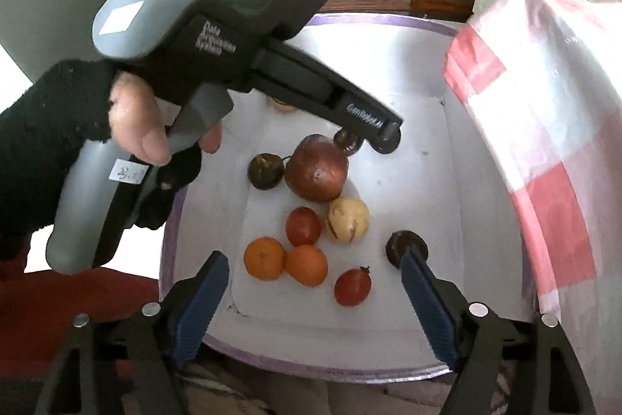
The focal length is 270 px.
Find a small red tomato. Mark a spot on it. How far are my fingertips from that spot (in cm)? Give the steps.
Where the fingertips would meet: at (317, 260), depth ≈ 12.9 cm
Small red tomato: at (353, 287), depth ≈ 22.2 cm
Forward = object depth - fingertip depth = 22.2 - 12.9 = 9.3 cm
Right of the fingertips ≈ 3.2 cm
Down from the fingertips ≈ 5.2 cm
Straight-line distance = √(forward² + right² + down²) = √(9.3² + 3.2² + 5.2²) = 11.1 cm
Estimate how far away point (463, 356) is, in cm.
5.4
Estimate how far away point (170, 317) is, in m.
0.066
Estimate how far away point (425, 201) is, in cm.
27.0
